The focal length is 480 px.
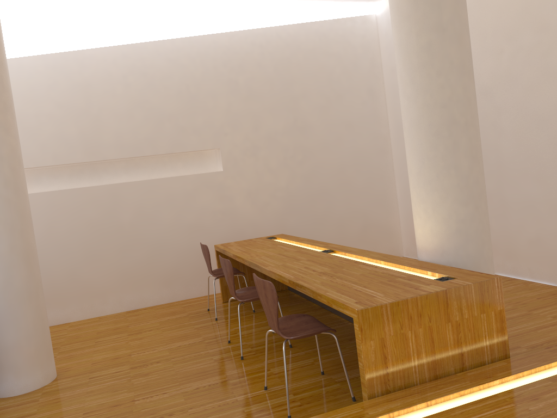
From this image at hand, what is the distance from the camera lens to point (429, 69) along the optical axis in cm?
268

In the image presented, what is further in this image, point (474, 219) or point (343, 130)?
point (343, 130)

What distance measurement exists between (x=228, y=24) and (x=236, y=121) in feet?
3.81

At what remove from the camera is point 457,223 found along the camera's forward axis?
107 inches

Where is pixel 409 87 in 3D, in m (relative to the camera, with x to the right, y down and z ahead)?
(0.75, -0.69, 2.77)

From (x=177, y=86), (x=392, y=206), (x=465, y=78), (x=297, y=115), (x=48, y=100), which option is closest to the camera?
(x=465, y=78)

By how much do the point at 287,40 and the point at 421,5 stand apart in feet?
10.8

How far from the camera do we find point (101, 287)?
16.9 feet

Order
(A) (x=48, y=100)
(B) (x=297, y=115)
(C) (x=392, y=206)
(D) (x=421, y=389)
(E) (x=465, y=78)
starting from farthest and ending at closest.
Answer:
(C) (x=392, y=206)
(B) (x=297, y=115)
(A) (x=48, y=100)
(E) (x=465, y=78)
(D) (x=421, y=389)

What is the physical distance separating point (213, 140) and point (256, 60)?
3.54 ft

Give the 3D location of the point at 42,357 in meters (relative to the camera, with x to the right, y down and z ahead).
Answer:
(-1.62, 1.02, 3.31)

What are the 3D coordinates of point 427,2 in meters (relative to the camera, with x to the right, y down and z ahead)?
(0.82, -1.13, 2.64)

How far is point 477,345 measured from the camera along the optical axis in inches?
87.1

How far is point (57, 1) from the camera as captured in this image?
4.80 meters

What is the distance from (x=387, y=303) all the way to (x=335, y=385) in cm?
90

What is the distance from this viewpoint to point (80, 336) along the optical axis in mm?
4462

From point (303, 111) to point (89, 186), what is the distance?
2.60 metres

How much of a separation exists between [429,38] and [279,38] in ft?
11.0

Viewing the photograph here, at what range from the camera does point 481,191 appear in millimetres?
2740

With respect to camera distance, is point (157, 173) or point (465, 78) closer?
point (465, 78)

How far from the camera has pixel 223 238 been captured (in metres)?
5.54

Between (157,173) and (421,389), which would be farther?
(157,173)

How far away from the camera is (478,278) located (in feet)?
7.41
